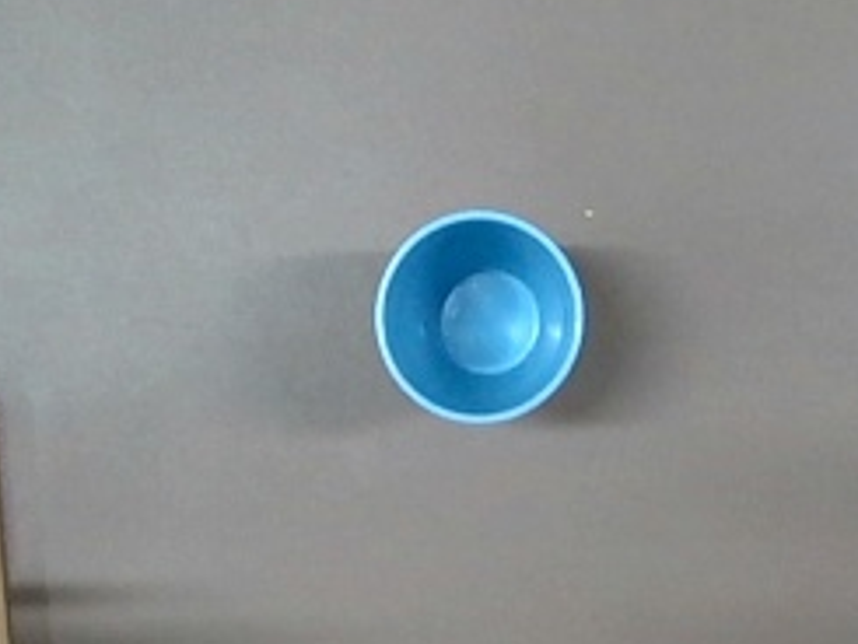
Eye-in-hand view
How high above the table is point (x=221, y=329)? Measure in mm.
Its height is 0 mm.
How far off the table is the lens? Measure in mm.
The camera is at 617 mm.
